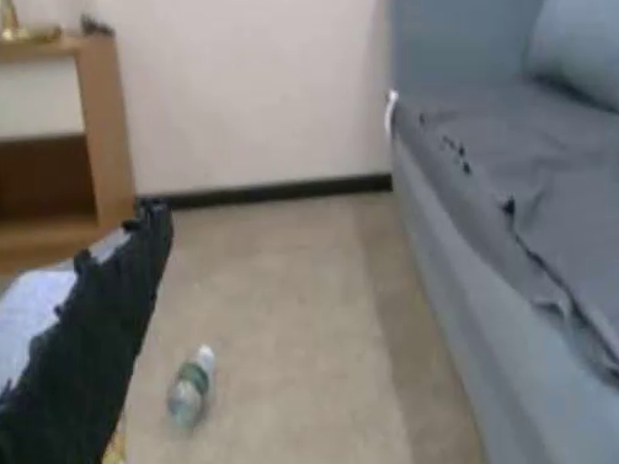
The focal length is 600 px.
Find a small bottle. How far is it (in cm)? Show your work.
Location: (195, 377)
Opposite edges: (176, 422), (207, 347)
Size in the image = √((207 - 176)² + (422 - 347)²) = 81 px
Actual size ≈ 15.1 cm
Distance from the camera = focal length × actual size / size in the image = 600 × 15.1 / 81 = 111.9 cm
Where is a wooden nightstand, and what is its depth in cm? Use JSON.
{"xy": [22, 124], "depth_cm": 148.6}
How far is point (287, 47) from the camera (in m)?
1.85
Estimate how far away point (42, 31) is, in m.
1.56
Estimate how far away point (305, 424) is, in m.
1.03
